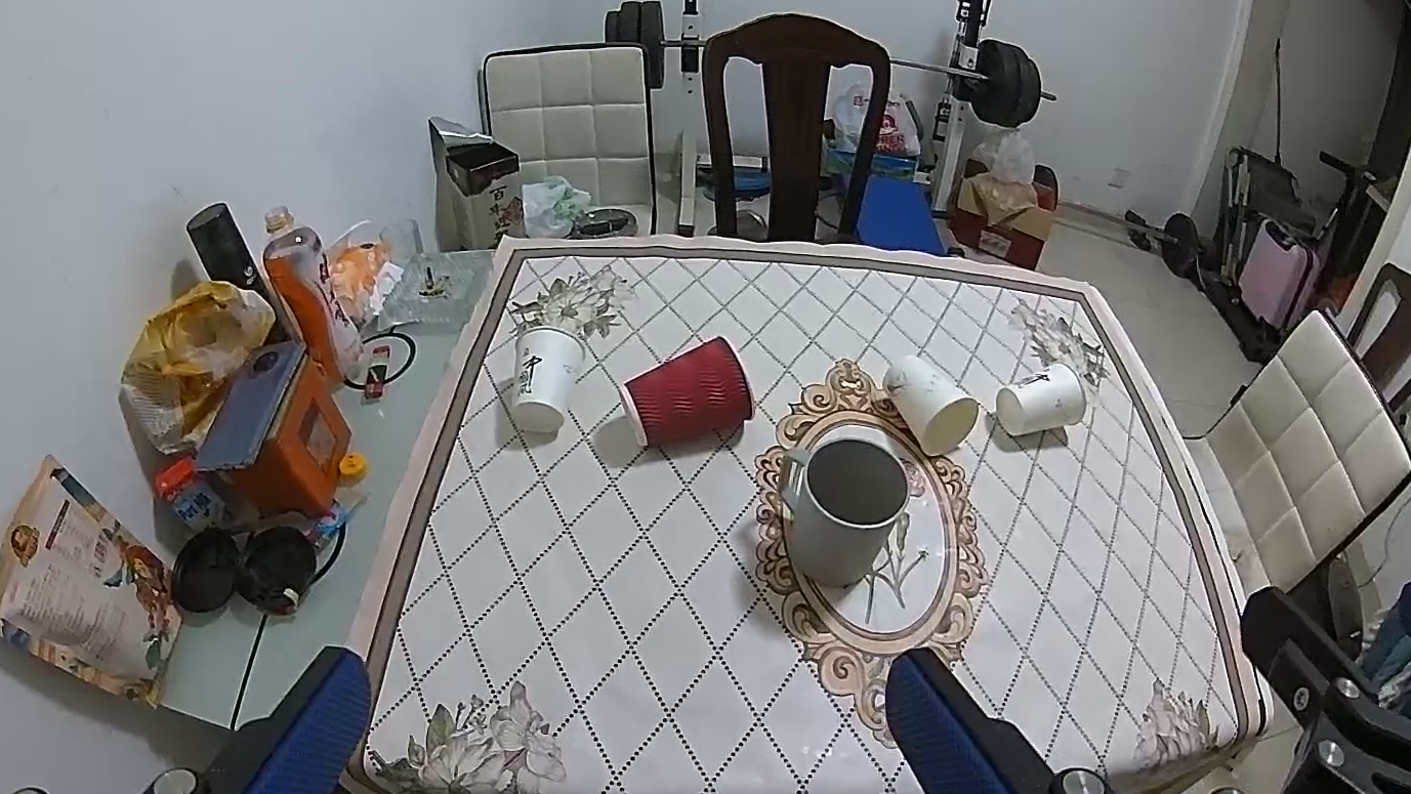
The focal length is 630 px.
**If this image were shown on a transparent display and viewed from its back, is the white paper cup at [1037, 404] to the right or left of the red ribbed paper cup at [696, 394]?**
left

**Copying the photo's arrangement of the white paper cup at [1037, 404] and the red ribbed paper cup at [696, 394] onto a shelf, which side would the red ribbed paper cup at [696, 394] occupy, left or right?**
left

